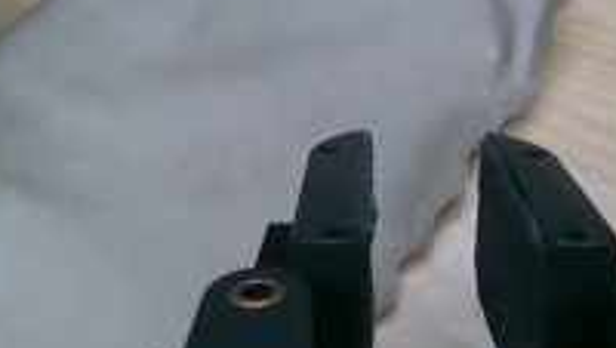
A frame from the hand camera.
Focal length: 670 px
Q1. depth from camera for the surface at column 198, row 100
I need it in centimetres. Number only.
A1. 17.2

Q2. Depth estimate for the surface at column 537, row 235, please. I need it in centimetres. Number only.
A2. 7.2

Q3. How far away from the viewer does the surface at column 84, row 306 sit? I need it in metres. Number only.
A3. 0.147

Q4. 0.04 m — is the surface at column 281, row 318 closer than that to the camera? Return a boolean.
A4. false

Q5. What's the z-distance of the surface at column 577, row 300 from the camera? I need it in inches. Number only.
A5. 2.8

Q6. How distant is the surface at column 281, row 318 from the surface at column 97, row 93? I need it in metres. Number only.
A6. 0.129

